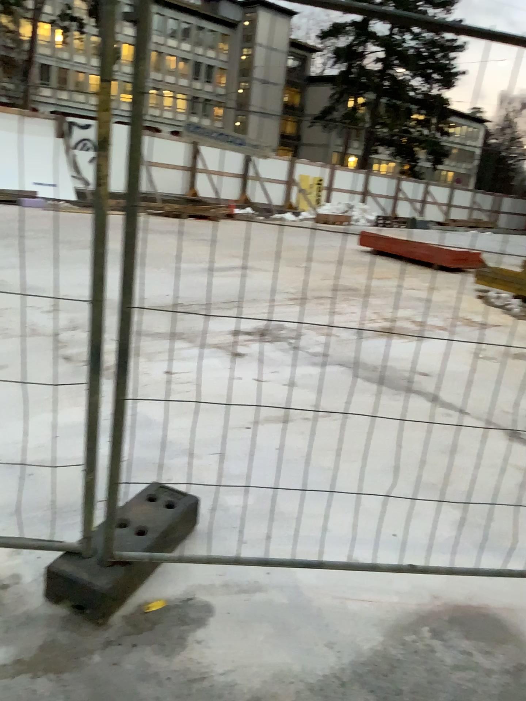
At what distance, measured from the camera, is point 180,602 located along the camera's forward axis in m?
2.07

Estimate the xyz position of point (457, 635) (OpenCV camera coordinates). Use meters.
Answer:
(0.70, 1.05, 2.09)

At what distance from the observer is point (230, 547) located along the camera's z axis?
244cm

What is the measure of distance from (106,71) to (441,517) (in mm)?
2257

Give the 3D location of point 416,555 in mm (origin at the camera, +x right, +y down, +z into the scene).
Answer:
(662, 914, 2494)

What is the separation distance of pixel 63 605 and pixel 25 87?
1.62 metres

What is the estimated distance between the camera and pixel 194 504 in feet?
8.26

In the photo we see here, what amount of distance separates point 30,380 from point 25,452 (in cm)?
87

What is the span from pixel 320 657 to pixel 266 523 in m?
0.74

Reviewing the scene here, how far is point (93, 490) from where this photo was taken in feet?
7.11

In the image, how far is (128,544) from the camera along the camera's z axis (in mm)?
2168

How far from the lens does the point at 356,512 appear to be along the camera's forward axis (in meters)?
2.64

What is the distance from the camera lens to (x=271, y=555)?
2.41 metres

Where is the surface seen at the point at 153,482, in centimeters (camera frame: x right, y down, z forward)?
(-48, 61, 255)

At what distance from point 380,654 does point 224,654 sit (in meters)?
0.53

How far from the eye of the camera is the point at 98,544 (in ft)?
6.72

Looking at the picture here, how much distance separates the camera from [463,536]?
259cm
